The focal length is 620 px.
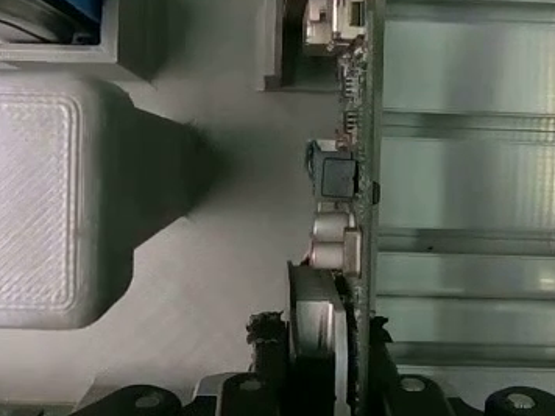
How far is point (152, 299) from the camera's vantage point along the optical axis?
8.29 inches

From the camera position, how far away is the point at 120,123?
0.073 meters

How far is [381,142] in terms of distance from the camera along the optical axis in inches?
8.29

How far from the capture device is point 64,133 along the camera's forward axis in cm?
6.5

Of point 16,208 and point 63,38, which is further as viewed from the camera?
point 63,38

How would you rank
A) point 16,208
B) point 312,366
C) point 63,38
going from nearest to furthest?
point 16,208, point 312,366, point 63,38

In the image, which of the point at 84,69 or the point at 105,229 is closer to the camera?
the point at 105,229

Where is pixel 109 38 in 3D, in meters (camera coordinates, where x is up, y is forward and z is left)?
(0.046, 0.163, 0.045)

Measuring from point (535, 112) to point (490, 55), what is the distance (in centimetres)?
2.5

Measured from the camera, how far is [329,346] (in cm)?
12.8

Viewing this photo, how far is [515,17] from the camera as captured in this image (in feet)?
0.675

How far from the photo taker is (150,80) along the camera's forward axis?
0.202 metres

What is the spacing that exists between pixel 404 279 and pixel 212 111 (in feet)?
0.289

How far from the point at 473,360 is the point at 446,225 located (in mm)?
49

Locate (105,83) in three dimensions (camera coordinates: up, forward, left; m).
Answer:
(0.015, 0.071, 0.020)

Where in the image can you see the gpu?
(349, 156)

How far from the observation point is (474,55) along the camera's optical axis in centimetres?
20.7

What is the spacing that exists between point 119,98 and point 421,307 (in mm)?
167
